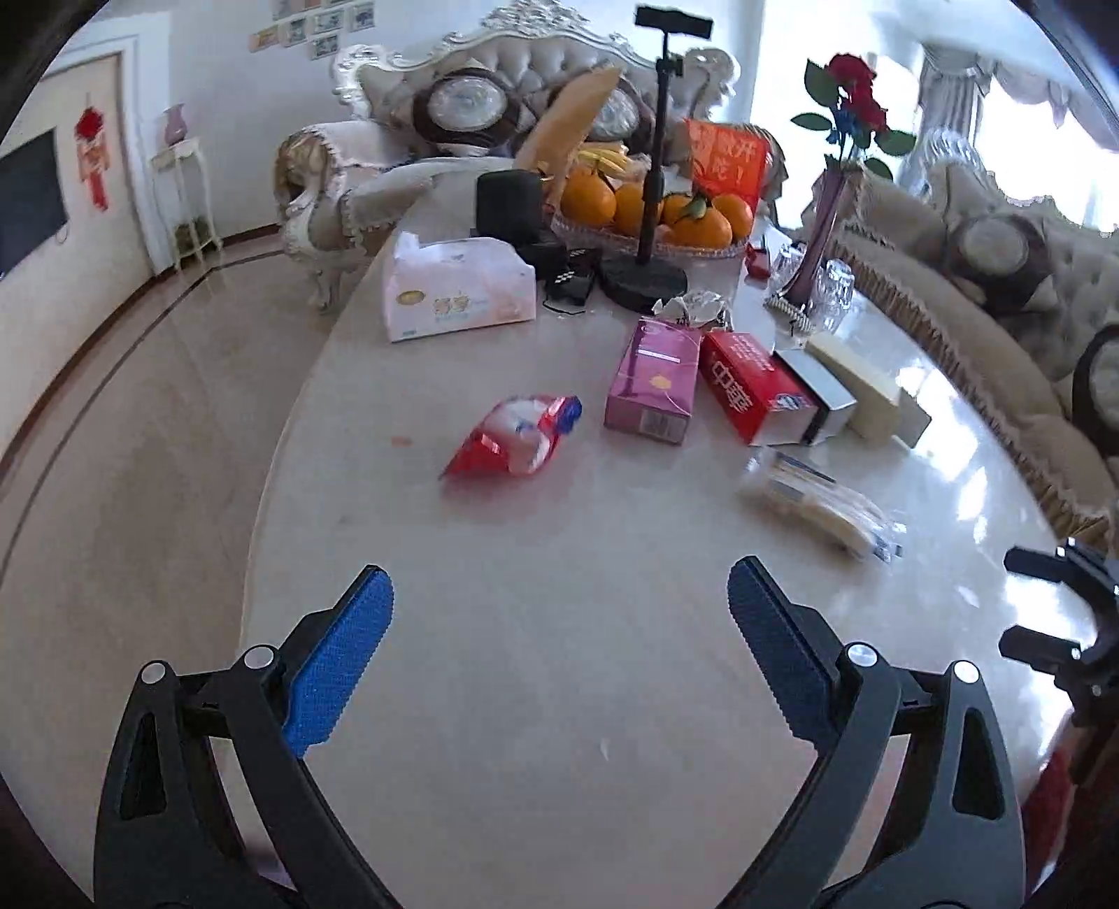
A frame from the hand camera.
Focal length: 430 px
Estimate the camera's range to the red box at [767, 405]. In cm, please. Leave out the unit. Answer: 26.9
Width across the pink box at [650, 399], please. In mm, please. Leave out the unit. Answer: 55
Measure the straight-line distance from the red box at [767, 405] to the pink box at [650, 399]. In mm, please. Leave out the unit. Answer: 83
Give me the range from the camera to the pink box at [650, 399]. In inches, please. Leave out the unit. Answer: 10.9
